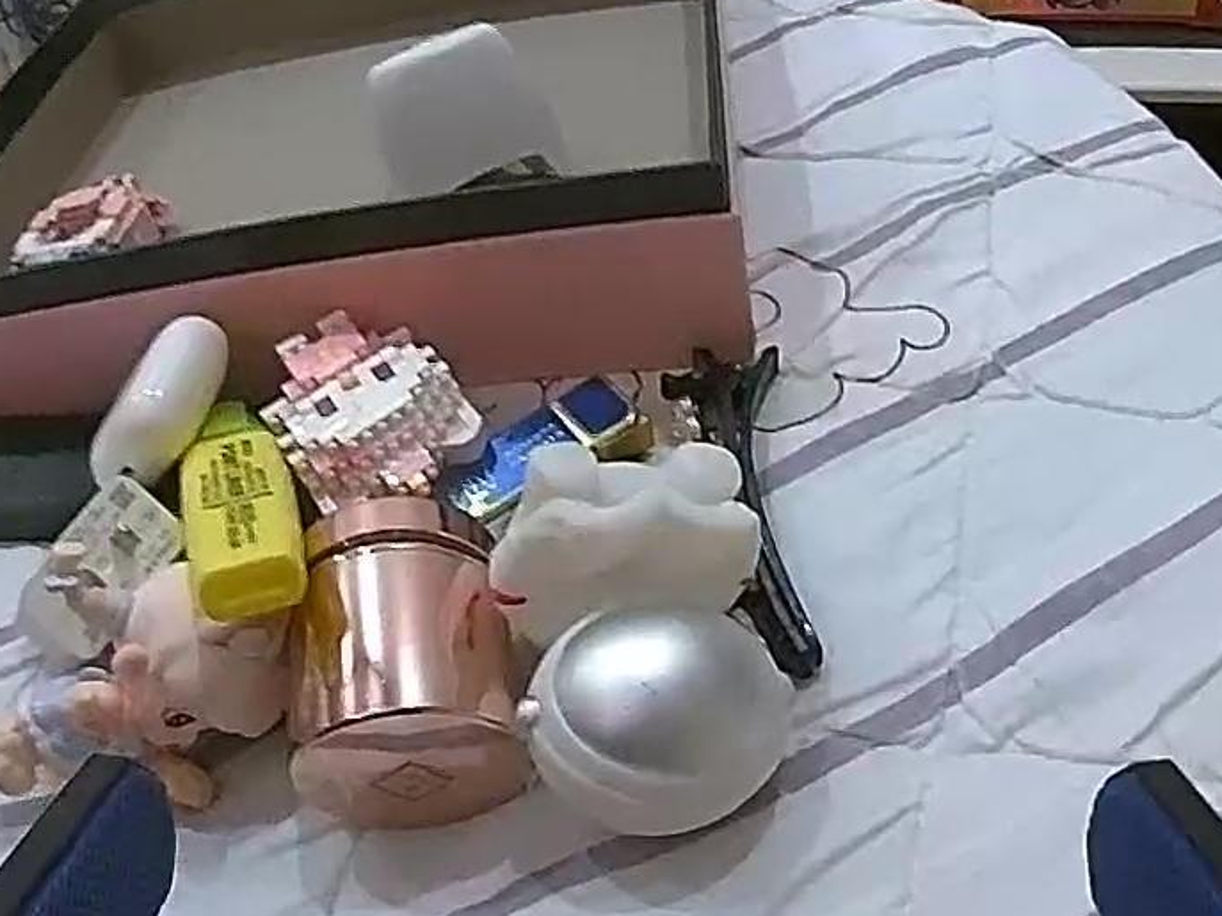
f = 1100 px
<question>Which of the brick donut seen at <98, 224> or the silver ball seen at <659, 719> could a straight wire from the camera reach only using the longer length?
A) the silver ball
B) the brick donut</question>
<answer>B</answer>
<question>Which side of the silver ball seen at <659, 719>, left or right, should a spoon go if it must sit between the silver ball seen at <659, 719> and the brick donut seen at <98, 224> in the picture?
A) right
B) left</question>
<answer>B</answer>
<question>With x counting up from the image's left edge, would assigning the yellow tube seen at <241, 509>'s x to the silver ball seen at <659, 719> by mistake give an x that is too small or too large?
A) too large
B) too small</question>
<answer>B</answer>
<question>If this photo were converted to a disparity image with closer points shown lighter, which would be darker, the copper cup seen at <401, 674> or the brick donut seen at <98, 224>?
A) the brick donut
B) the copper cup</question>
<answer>A</answer>
